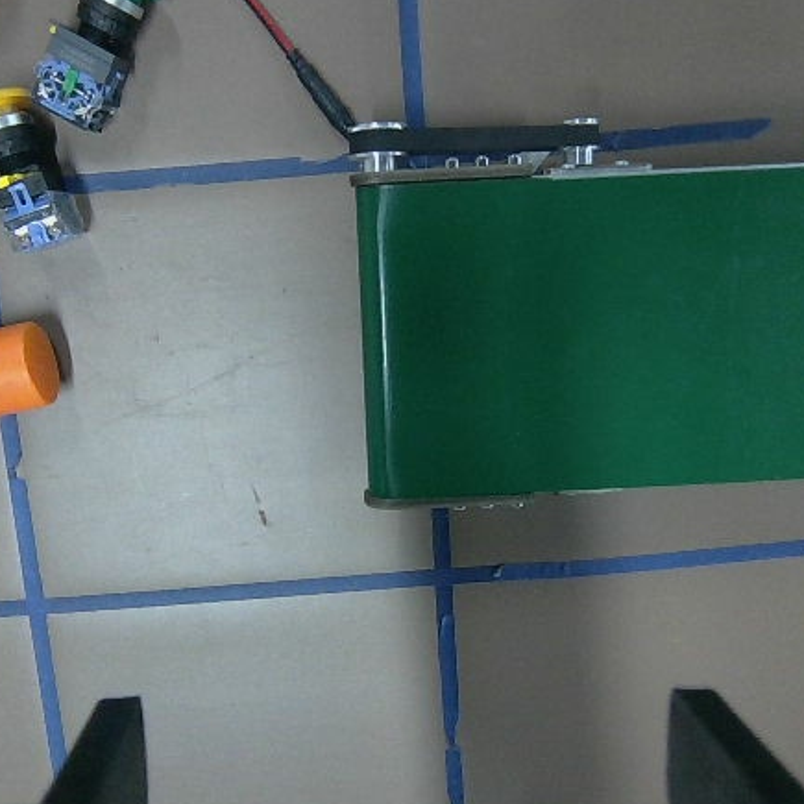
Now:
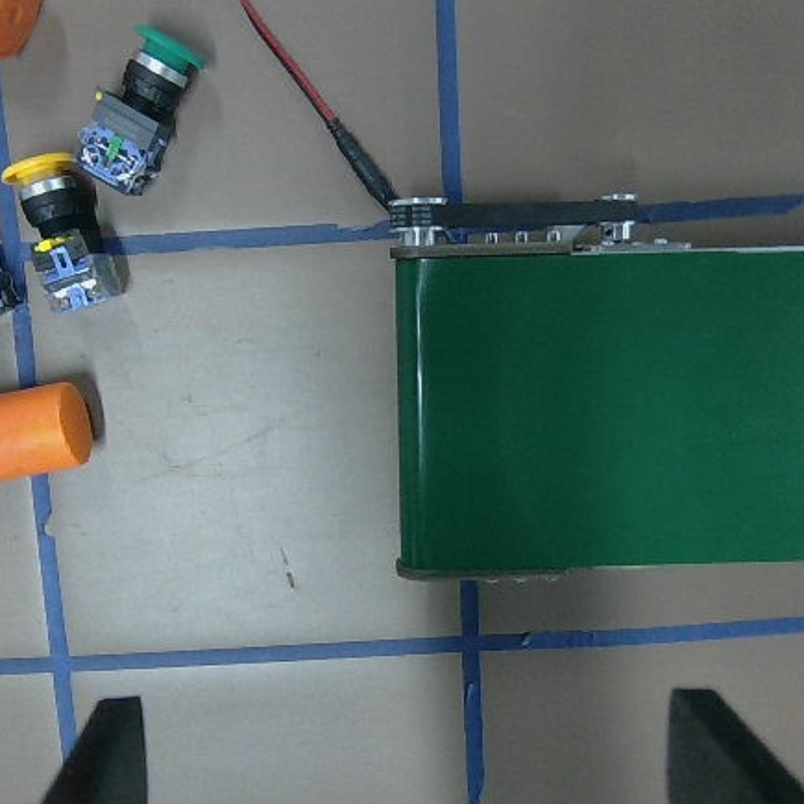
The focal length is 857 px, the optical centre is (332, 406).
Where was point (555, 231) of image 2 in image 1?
[516, 156]
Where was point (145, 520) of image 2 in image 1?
[116, 461]
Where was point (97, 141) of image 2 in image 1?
[53, 75]
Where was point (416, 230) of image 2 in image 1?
[376, 155]
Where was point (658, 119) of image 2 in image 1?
[622, 43]
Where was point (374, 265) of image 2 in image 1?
[338, 198]
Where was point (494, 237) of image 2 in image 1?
[455, 162]
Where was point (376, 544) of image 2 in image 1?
[347, 479]
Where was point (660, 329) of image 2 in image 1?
[622, 252]
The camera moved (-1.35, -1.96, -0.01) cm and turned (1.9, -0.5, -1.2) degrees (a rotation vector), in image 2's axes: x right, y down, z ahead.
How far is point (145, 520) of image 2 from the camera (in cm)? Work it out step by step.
Same point in image 1: (116, 461)
Lens distortion: small
With the camera's turn undone = (116, 461) rotated by (-1.9, 0.5, 1.2) degrees = (122, 485)
Parallax in y = 485 - 520 = -35 px
Pixels from centre = 485 - 406 = 79 px
Depth = (focal length * move down - pixels from centre * move ahead) / parallax = (857 * (-1.96) - 79 * (-0.01)) / (-35) = (-1679.72 - (-0.79)) / (-35) = -1678.93 / (-35) = 48.0 cm
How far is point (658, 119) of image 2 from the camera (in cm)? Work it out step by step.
Same point in image 1: (622, 43)
Lens distortion: small
With the camera's turn undone = (622, 43) rotated by (-1.9, 0.5, 1.2) degrees = (634, 81)
Parallax in y = 81 - 119 = -38 px
Pixels from centre = 81 - 406 = -325 px
Depth = (focal length * move down - pixels from centre * move ahead) / parallax = (857 * (-1.96) - (-325) * (-0.01)) / (-38) = (-1679.72 - 3.25) / (-38) = -1682.97 / (-38) = 44.3 cm
